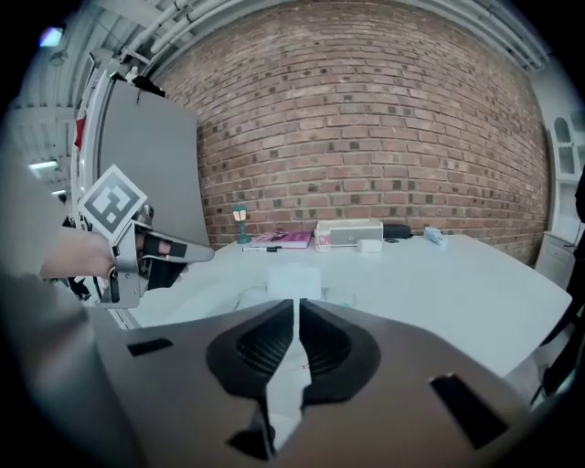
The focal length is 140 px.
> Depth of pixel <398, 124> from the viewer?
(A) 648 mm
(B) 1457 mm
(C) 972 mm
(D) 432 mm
(D)
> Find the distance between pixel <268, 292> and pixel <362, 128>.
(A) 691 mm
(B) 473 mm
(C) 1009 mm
(A)
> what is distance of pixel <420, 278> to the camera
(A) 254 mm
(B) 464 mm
(A)
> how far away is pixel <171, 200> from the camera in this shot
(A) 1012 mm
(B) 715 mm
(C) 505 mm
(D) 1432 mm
(C)
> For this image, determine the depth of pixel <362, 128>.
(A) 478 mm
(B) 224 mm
(A)
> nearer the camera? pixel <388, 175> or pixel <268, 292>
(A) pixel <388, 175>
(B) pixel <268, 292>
(B)
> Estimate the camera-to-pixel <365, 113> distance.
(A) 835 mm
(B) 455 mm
(B)
